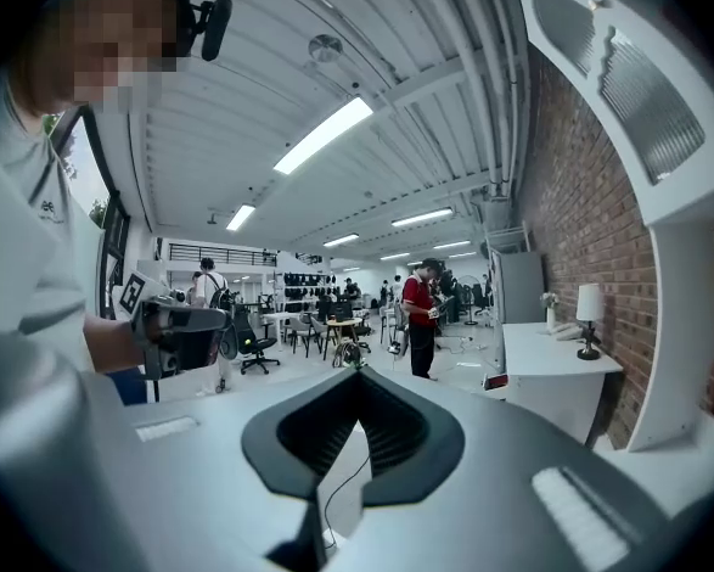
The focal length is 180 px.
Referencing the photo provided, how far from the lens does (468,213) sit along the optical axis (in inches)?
153.42

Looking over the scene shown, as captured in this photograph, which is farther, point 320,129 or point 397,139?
point 397,139

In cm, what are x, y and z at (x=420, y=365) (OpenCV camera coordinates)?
(66.7, 85.4, 180.9)

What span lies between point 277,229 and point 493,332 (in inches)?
233.97

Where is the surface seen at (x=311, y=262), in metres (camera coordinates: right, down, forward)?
(-1.211, -0.632, 4.814)

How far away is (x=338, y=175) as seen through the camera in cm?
249.7

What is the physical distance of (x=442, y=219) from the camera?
423.4 centimetres

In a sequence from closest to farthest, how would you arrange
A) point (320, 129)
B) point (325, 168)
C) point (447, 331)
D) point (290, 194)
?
1. point (320, 129)
2. point (325, 168)
3. point (290, 194)
4. point (447, 331)

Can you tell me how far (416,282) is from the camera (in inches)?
72.48

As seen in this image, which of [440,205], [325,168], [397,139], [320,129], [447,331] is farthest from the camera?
[447,331]

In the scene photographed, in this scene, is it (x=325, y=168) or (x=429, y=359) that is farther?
(x=325, y=168)

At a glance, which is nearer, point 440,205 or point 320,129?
point 320,129

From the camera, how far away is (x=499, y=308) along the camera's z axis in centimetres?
196.8

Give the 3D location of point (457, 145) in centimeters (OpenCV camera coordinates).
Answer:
(127.0, -177.0, 176.1)

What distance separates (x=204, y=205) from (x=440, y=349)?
17.206ft

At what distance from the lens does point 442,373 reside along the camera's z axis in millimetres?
2267

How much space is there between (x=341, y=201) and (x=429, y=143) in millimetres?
1957

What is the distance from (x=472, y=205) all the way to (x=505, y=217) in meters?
1.065

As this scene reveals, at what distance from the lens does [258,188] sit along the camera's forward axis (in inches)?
99.55

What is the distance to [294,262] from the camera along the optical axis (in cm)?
477.9

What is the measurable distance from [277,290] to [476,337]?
491.7 centimetres

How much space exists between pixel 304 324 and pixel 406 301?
232.1cm

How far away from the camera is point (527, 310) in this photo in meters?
1.658
